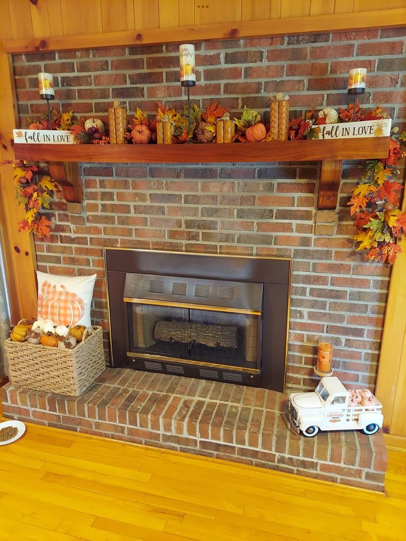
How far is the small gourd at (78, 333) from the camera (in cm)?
218.9
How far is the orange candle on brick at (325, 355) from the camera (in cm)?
201.8
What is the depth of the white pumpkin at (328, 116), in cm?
172.9
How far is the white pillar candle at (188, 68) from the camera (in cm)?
168.3
